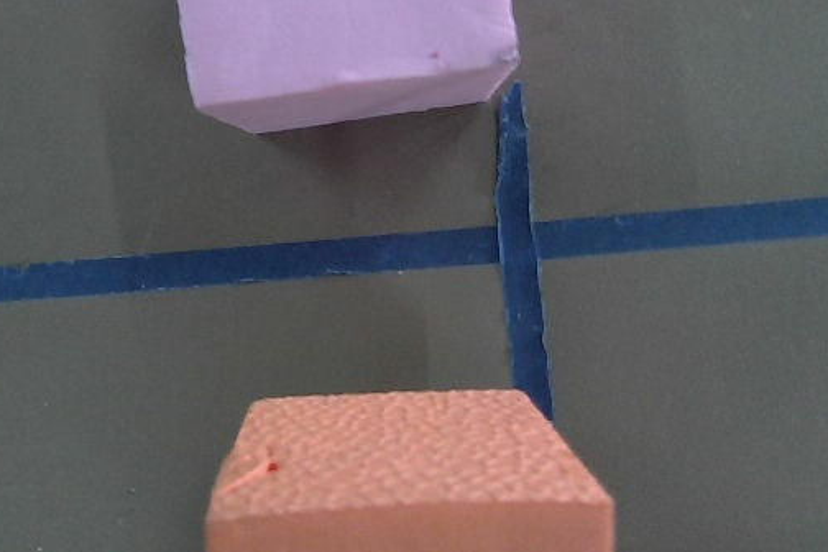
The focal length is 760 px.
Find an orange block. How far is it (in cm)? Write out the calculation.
Position in the image: (455, 482)
Edges: (216, 483), (598, 483)
Span in pixels = 598 − 216 = 382 px
Real span ≈ 5.3 cm
Distance from the camera = focal length × real span ÷ span in pixels = 760 × 5.3 ÷ 382 = 10.5 cm
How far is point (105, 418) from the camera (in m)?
0.203
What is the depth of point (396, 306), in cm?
19.9
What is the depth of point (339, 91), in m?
0.147
